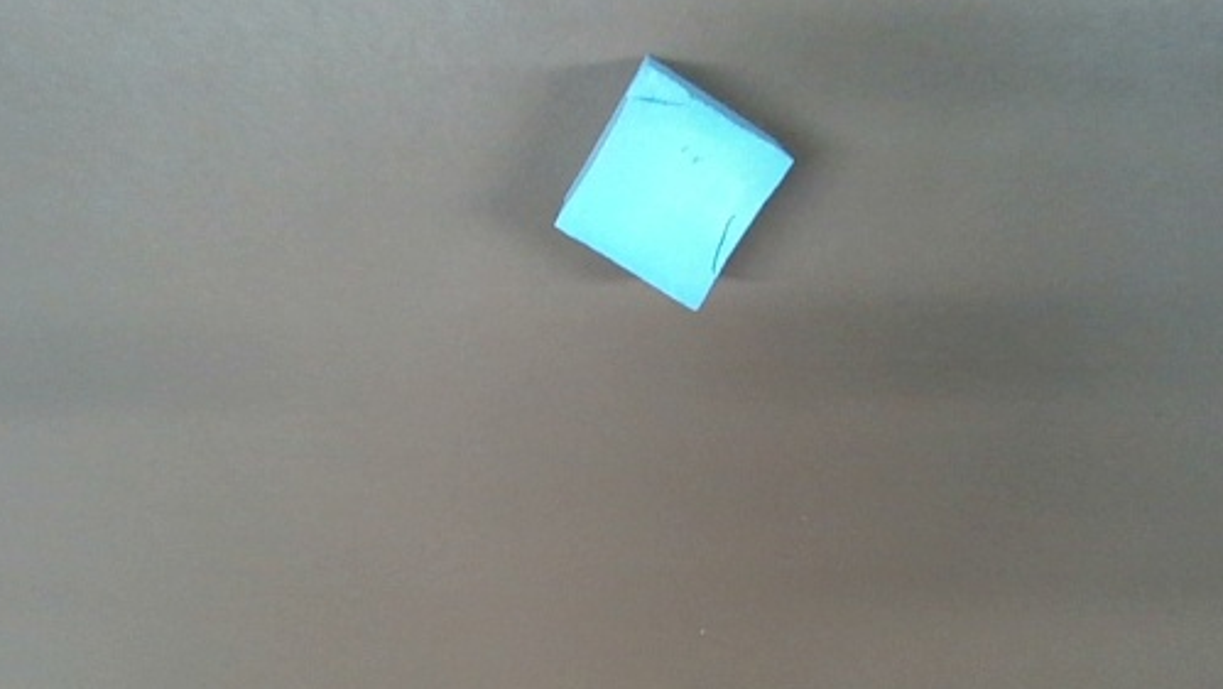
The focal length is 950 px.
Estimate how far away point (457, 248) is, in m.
0.399
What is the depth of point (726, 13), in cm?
35.7
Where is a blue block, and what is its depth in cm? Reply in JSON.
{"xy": [677, 180], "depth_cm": 33.1}
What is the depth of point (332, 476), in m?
0.449
